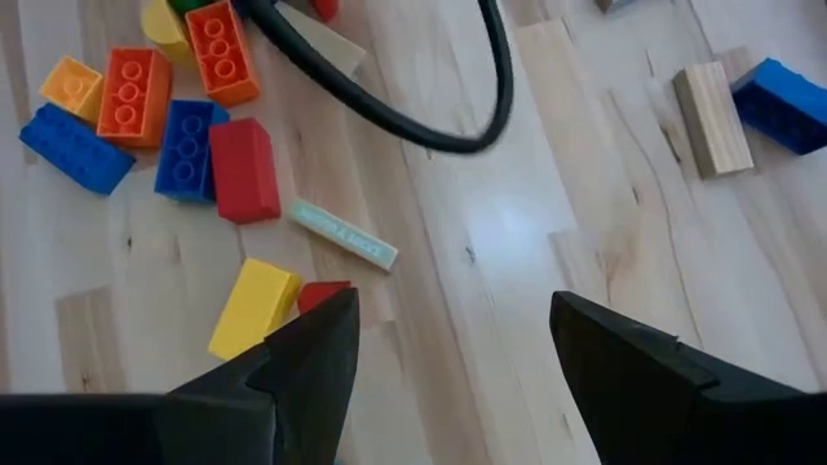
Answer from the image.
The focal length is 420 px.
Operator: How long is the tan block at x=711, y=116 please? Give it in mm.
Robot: 76
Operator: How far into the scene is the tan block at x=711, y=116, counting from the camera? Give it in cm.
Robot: 27.0
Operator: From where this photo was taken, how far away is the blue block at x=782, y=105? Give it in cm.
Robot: 25.6
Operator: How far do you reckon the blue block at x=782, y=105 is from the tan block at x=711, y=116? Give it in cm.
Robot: 3.7
